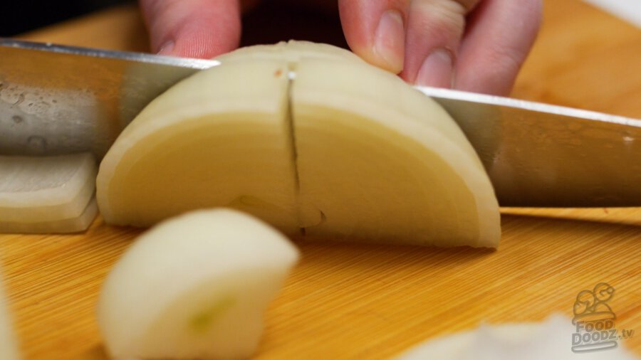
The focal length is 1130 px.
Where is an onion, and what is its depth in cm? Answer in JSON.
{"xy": [302, 153], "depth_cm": 21.7}
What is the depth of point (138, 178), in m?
0.224
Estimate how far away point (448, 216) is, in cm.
22.2
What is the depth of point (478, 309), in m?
0.211
